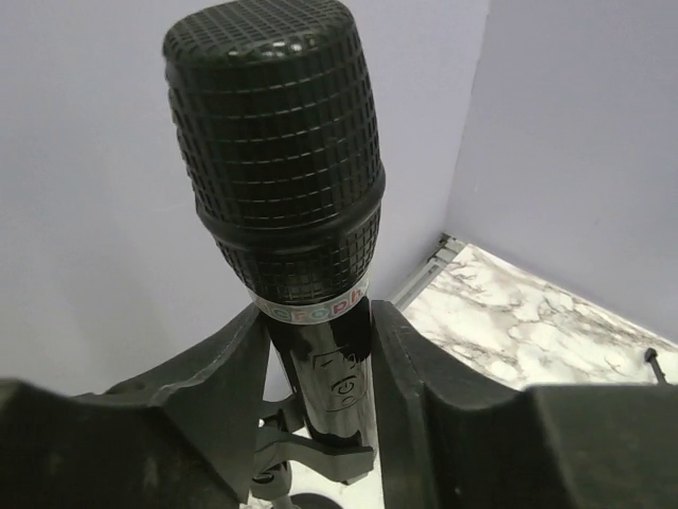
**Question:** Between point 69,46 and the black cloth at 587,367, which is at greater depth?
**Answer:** not in view

**Question:** How far apart, point to point, are point 610,32 and point 243,226 in cm? No need to be exact. Leave out the unit.
**Answer:** 52

**Question:** Is point 497,255 more than 50 centimetres from where the picture was taken?
**Answer:** yep

**Question:** Where in the image can you see any lilac walls?
**Answer:** 95,212

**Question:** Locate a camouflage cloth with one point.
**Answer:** no camouflage cloth visible

**Question:** Pick the farther one: the white-and-grey marble table at 530,318 or point 33,309.
**Answer:** white-and-grey marble table at 530,318

